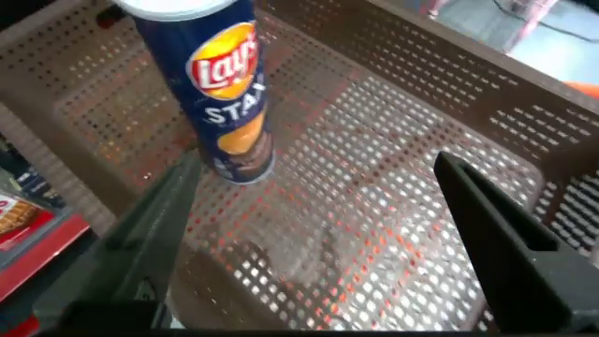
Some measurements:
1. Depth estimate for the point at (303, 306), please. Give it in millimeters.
around 278 millimeters
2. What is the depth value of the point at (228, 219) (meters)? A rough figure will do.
around 0.31 meters
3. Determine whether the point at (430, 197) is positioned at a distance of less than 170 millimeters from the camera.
no
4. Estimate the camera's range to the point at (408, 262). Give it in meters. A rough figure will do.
around 0.30 meters
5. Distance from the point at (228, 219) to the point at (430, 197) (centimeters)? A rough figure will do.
around 21 centimeters
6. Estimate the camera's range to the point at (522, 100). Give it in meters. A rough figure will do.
around 0.30 meters
